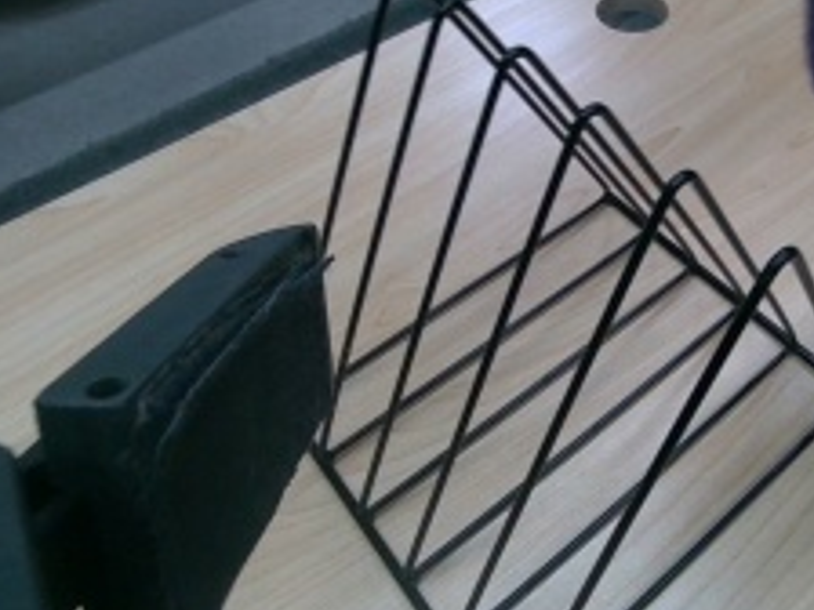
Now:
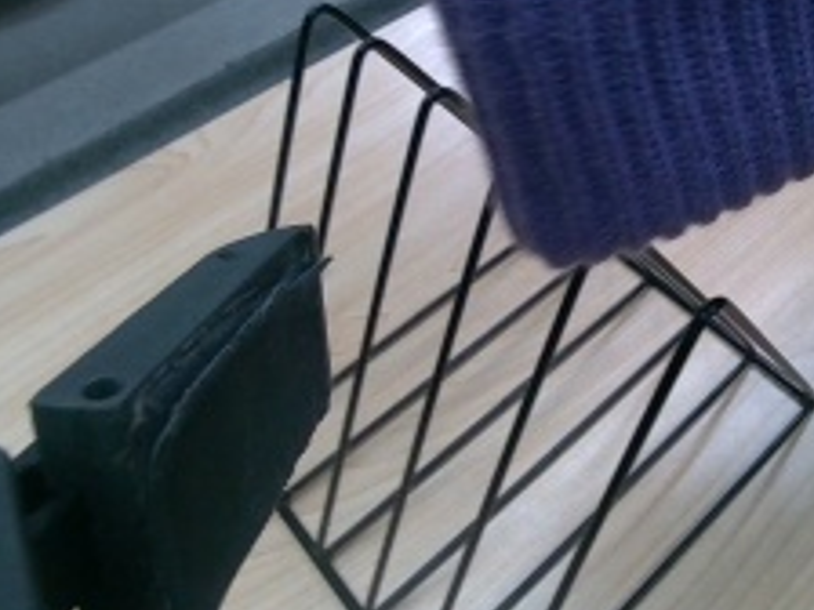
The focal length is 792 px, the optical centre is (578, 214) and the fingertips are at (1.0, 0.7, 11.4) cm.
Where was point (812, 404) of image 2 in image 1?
out of view
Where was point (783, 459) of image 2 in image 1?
out of view
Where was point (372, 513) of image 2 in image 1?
[418, 474]
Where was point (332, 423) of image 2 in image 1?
[384, 384]
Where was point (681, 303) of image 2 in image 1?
[724, 292]
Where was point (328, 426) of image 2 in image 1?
[380, 388]
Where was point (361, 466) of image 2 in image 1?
[409, 429]
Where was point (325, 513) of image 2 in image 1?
[369, 474]
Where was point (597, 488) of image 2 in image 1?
[639, 463]
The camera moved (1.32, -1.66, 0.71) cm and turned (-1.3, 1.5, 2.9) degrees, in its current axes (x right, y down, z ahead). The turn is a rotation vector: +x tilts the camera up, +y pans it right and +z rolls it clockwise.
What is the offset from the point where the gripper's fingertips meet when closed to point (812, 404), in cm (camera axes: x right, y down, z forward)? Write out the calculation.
Match in image 1: out of view, so can't triangulate
Depth: about 33.9 cm
Right of the camera = (x - centre x) * depth / focal length = (812 - 578) * 33.9 / 792 = 10.0 cm
Down from the camera = (y - centre y) * depth / focal length = (404 - 214) * 33.9 / 792 = 8.1 cm
From the fingertips = (right, down, depth) - fingertips = (10.0, 8.1, 33.9) - (1.0, 0.7, 11.4) = (9.0, 7.4, 22.5) cm
If I closed now, would that point be between the fingertips? no
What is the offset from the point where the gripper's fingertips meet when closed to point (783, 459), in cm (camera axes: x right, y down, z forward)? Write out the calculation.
Match in image 1: out of view, so can't triangulate
Depth: about 32.6 cm
Right of the camera = (x - centre x) * depth / focal length = (783 - 578) * 32.6 / 792 = 8.4 cm
Down from the camera = (y - centre y) * depth / focal length = (459 - 214) * 32.6 / 792 = 10.1 cm
From the fingertips = (right, down, depth) - fingertips = (8.4, 10.1, 32.6) - (1.0, 0.7, 11.4) = (7.4, 9.4, 21.2) cm
If I closed now, would that point be between the fingertips? no
